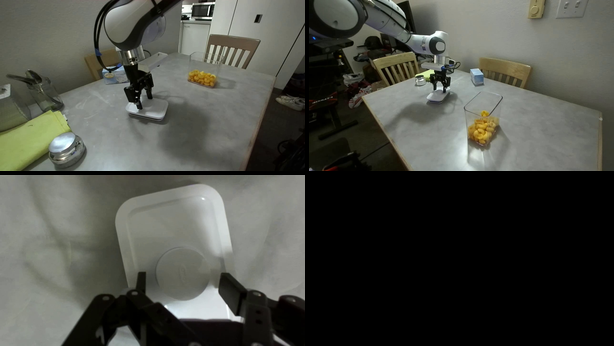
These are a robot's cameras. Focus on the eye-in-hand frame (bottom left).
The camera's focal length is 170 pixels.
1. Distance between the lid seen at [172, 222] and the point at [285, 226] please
roughly 0.139 metres
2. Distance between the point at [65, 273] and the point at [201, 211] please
roughly 0.164 metres
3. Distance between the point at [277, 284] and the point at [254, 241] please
roughly 0.061 metres
